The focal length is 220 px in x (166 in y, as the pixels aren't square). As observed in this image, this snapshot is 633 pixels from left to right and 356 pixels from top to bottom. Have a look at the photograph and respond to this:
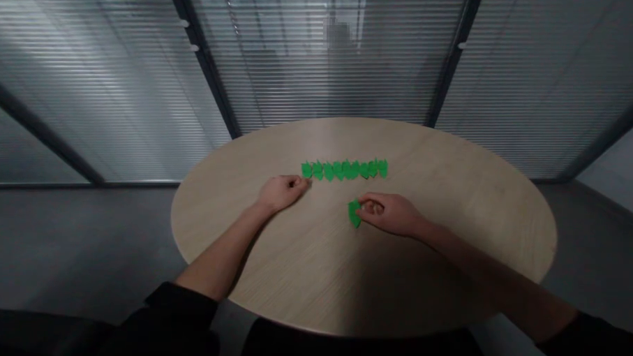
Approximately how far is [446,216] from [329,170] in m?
0.285

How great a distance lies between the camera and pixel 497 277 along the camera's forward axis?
29.6cm

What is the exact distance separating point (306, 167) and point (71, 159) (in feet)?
8.681

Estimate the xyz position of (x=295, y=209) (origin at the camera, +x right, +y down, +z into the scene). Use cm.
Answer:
(-4.0, 8.2, 45.4)

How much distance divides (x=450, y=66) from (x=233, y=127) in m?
1.167

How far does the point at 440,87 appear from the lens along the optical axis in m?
0.977

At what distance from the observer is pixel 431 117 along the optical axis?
3.718 feet

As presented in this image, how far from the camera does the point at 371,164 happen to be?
556 millimetres

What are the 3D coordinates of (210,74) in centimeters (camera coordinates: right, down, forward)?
(-49.1, -64.0, 98.5)

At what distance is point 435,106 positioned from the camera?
3.452 feet

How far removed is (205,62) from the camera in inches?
37.17

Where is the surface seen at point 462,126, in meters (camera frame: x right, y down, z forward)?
(0.821, -0.382, 1.118)

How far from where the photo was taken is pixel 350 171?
55.0cm

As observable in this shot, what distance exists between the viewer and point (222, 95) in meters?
1.089

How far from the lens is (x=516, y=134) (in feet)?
3.914
